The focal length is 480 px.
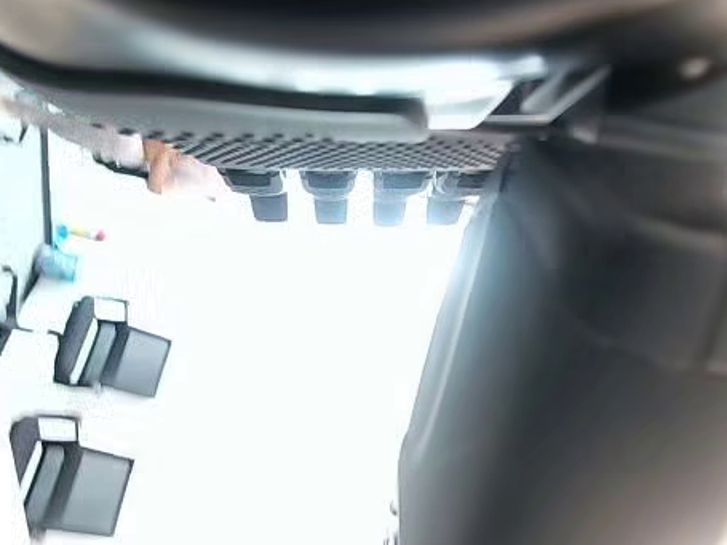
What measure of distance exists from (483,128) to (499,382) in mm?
33

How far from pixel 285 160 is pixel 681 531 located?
8.1 centimetres

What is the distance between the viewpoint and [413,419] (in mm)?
65

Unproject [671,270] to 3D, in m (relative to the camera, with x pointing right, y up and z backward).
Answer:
(0.026, 0.000, -0.042)

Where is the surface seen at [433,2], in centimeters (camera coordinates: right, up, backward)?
(0.6, 2.4, -4.3)

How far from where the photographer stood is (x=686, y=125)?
47 millimetres

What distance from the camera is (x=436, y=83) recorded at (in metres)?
0.050

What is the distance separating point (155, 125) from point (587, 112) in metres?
0.051

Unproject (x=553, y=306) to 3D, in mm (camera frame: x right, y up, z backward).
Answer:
(18, -3, -47)

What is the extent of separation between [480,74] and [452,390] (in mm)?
35

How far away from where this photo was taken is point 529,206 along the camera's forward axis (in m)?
0.050

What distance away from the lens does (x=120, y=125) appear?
0.193ft

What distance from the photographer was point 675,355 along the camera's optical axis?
0.045 m

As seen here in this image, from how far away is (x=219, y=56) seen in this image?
46 millimetres

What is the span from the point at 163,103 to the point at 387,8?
2.7cm

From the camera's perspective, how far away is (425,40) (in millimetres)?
45

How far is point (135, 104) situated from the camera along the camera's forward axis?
0.053 meters

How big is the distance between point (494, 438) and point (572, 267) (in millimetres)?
20
